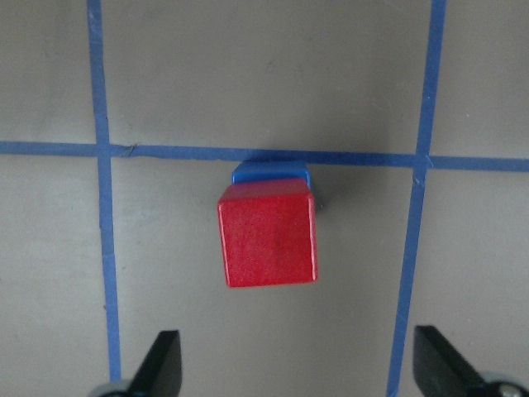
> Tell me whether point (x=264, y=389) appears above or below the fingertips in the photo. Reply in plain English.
In the photo, point (x=264, y=389) is below the fingertips.
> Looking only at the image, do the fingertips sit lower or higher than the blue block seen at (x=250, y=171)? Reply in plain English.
The fingertips are lower in the image.
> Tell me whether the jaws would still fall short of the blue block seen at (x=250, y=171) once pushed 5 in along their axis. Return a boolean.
False
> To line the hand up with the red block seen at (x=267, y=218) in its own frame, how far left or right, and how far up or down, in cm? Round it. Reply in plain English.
The alignment correction needed for the red block seen at (x=267, y=218) in the gripper frame is 1 cm to the left and 4 cm up.
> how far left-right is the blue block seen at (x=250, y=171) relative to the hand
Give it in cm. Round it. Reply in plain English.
Seen from the wrist camera, the blue block seen at (x=250, y=171) is offset from the fingertips by 2 cm to the left.
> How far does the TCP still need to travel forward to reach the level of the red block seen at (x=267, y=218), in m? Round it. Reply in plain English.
Measured along the approach axis, the fingertips are short of the red block seen at (x=267, y=218) by 0.04 m.
